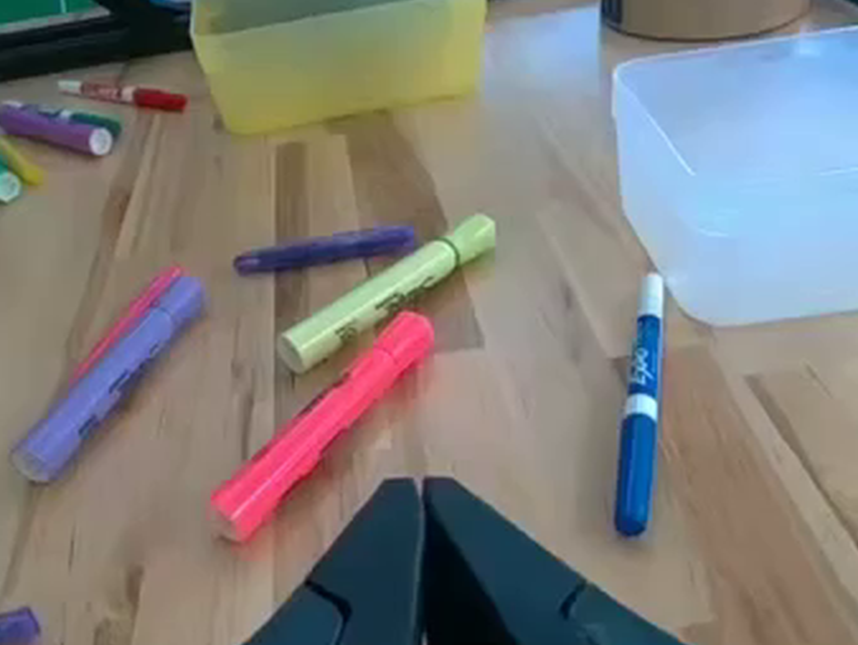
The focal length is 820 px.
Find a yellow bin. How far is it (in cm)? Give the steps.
Position in the image: (346, 36)
Opposite edges: (202, 64), (484, 11)
Size in the image = sqrt((484 - 202)**2 + (64 - 11)**2) = 287 px
True size ~ 18.0 cm
Depth = focal length * true size / size in the image = 820 * 18.0 / 287 = 51.4 cm
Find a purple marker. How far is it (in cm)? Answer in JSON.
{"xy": [46, 448], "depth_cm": 30.4}
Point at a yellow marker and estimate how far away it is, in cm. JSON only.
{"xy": [8, 151], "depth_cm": 56.0}
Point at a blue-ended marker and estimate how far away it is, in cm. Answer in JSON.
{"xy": [640, 417], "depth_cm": 27.8}
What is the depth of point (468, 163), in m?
0.46
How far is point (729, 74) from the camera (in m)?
0.37
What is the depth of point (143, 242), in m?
0.45
